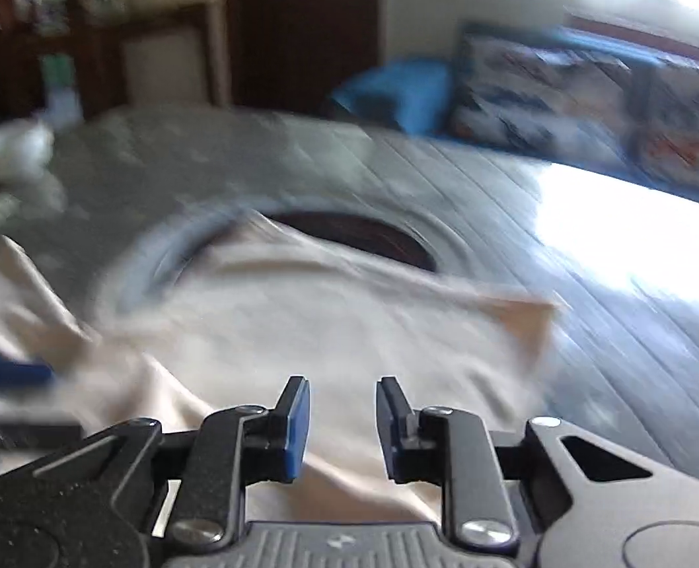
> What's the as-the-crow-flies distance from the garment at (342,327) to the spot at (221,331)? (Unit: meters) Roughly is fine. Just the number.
0.09
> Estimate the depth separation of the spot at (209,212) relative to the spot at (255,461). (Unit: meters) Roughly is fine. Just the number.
0.41
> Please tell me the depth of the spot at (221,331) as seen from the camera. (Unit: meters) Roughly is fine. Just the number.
0.35
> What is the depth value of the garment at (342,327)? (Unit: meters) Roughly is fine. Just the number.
0.35
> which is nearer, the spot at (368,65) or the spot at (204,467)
spot at (204,467)
